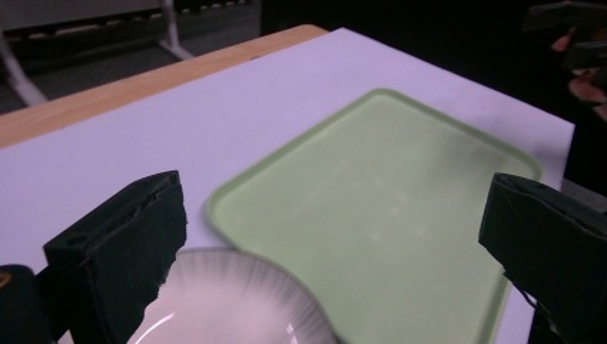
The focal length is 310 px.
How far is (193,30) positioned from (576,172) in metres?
2.26

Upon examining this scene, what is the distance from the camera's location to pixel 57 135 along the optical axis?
0.35m

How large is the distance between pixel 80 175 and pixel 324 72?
40.2cm

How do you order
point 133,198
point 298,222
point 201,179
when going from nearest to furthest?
point 133,198 < point 298,222 < point 201,179

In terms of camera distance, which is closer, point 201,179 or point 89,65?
point 201,179

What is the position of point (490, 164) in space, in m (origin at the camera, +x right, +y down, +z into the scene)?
(0.256, -0.011, 0.424)

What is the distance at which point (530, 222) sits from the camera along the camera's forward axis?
0.07 meters

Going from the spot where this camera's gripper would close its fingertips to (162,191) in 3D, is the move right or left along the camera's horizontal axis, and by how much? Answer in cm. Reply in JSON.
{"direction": "left", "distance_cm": 4.5}

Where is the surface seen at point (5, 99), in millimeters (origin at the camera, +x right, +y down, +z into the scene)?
(-1346, -327, 1393)

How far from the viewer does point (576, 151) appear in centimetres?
113.5

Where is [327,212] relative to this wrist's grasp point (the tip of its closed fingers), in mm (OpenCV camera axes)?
(15, 34, 208)

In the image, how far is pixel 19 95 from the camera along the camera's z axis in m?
1.38

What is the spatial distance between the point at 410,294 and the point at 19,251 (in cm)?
32.6

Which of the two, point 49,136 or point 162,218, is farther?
point 49,136

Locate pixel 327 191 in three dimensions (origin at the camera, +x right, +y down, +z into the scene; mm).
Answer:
(26, 21, 344)

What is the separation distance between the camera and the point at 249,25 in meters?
2.34

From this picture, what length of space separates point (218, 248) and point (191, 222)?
0.199 feet

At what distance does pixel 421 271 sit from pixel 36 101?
1728 millimetres

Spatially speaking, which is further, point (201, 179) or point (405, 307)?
point (201, 179)

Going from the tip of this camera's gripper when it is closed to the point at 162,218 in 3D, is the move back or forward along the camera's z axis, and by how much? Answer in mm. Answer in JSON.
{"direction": "back", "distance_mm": 36}

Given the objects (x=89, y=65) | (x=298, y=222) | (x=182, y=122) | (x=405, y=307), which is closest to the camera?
(x=405, y=307)

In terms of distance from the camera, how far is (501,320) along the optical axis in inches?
10.43

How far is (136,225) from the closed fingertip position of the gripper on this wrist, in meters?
0.07

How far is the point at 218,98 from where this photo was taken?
45.1 cm

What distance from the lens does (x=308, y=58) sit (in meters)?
0.59

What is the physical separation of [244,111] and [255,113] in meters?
0.02

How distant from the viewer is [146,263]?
71mm
